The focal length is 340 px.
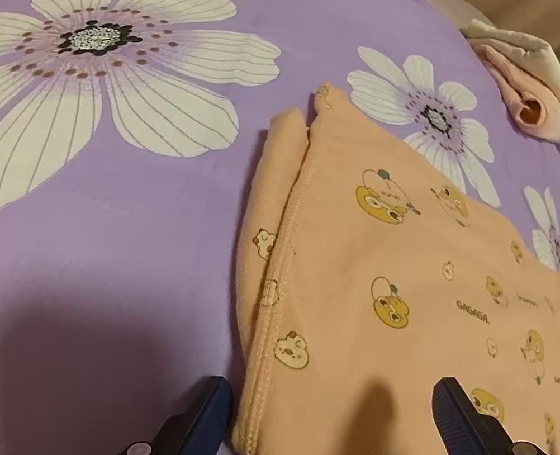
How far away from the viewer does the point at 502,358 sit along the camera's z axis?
0.599 feet

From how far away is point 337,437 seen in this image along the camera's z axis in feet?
0.338

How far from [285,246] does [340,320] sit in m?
0.038

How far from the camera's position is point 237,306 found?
12.4 cm

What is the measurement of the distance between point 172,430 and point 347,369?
7.2 cm

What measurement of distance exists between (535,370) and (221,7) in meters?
0.396

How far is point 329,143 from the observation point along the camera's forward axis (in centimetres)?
18.9

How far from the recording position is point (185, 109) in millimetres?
173

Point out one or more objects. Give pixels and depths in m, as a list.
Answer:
- orange small garment (395,301): 0.160 m
- purple flowered bedspread (60,273): 0.105 m

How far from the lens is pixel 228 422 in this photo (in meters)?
0.101

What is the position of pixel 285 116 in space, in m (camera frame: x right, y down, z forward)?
(0.001, -0.061, 0.181)

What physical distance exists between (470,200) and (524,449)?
258 mm

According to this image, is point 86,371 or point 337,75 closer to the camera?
point 86,371

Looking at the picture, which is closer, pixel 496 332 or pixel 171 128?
pixel 171 128

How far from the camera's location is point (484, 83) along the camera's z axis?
1.466 ft

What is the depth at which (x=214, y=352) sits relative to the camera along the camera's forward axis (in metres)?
0.117

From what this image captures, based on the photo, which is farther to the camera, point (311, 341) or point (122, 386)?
point (311, 341)

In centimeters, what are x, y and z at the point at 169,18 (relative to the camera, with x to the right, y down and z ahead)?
(-8.6, -15.7, 21.3)
